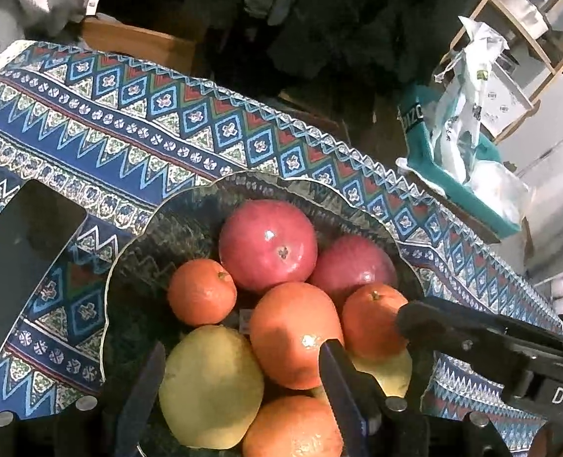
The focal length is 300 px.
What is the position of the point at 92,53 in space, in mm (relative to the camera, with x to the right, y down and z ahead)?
(-200, -207, 250)

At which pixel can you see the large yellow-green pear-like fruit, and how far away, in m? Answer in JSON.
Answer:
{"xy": [211, 388], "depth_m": 0.142}

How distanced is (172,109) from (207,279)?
18.2cm

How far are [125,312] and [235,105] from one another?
0.727 feet

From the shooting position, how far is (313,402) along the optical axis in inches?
6.24

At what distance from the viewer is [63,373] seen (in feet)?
0.48

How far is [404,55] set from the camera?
469mm

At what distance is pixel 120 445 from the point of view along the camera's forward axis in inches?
2.14

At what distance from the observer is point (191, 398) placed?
13.7 centimetres

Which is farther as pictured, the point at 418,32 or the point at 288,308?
the point at 418,32

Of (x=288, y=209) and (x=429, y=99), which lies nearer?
(x=288, y=209)

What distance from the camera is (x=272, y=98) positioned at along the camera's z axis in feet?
2.43

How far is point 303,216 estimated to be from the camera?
0.22 metres

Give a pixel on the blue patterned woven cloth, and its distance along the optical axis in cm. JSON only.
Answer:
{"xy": [163, 104], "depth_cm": 26.4}

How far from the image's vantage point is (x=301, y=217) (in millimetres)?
215

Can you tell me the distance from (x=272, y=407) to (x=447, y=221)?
31.0 cm

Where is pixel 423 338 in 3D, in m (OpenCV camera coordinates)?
(0.066, 0.047, 0.121)

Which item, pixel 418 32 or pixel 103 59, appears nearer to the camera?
pixel 103 59

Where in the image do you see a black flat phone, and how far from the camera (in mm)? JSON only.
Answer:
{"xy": [5, 272], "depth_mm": 151}

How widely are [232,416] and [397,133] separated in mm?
565
